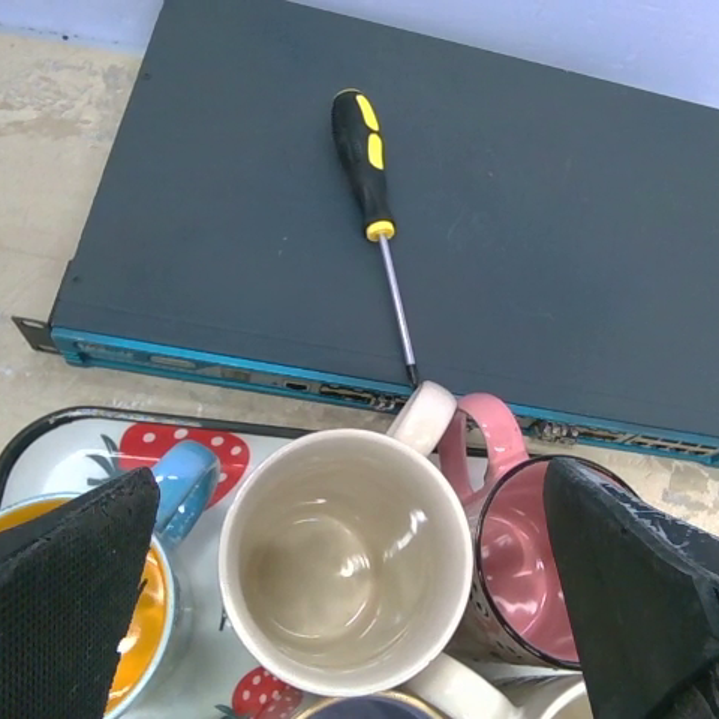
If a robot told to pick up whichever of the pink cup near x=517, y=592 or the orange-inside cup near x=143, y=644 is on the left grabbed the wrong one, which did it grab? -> the pink cup
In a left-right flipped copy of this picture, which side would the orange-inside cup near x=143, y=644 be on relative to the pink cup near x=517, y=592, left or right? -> right
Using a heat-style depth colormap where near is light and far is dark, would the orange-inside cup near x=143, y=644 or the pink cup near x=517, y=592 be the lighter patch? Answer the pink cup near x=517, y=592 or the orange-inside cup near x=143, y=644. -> the orange-inside cup
